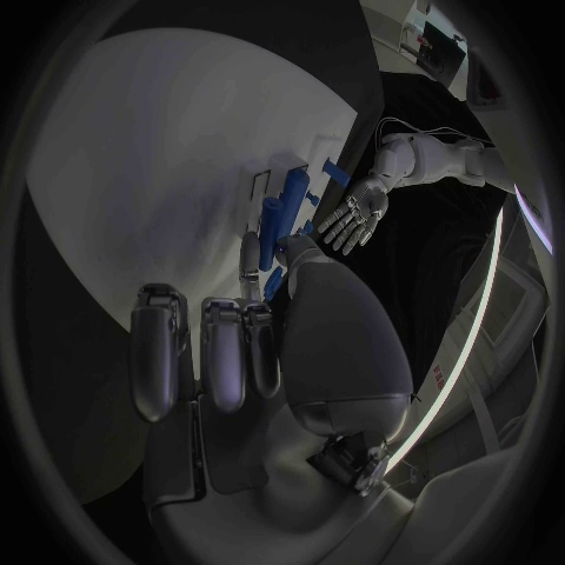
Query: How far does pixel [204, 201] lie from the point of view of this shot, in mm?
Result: about 93 mm
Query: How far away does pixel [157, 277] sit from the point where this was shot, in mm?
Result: about 89 mm
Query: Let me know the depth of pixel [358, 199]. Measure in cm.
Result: about 35 cm
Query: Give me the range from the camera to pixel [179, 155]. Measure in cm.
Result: about 6 cm
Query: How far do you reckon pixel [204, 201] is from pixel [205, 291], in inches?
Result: about 3 in
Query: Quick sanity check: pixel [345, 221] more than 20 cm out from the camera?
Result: yes
